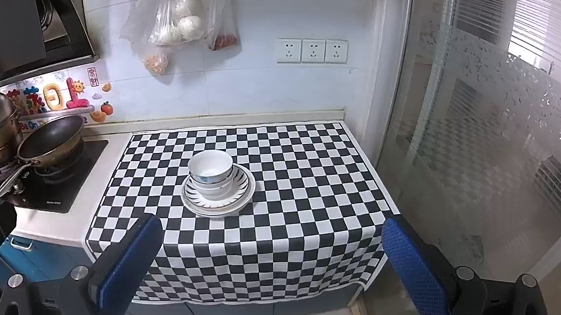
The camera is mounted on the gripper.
Q1. Tell me the distance between the dark frying pan at pixel (54,139) and the black-and-white checkered cloth at pixel (307,234). Report lengths in centimeters. A rough figure will do.
A1. 92 cm.

Q2. Edge to edge, how wide is the white bowl at pixel (209,166)? Report lengths in centimeters. A rough figure will do.
A2. 11 cm.

Q3. What's the distance to the white bowl at pixel (209,166) from the camera position? Report lengths in centimeters. A rough figure will do.
A3. 62 cm.

Q4. The dark frying pan at pixel (54,139) — depth? Report lengths in centimeters. A rough figure will do.
A4. 74 cm.

Q5. Find the distance between the black-and-white checkered cloth at pixel (307,234) and the camera. Report lengths in centimeters. A rough figure will do.
A5. 57 cm.

